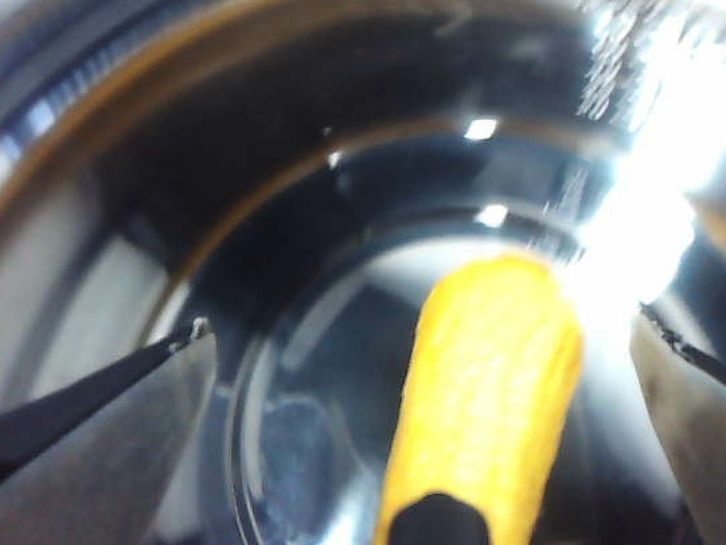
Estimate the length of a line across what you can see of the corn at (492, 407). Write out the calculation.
Physical size ≈ 3.5 cm
Endpoints: (403, 387), (564, 423)
Apparent size = √((564 - 403)² + (423 - 387)²) = 165 px
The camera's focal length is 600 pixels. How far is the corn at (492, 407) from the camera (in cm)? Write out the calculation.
Distance from the camera = focal length · physical size / apparent size = 600 · 3.5 / 165 = 12.7 cm
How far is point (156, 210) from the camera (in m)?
0.16
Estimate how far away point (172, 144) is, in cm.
15.5
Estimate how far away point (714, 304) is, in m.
0.17
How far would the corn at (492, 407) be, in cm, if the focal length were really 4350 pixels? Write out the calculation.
Distance from the camera = focal length · physical size / apparent size = 4350 · 3.5 / 165 = 92.3 cm
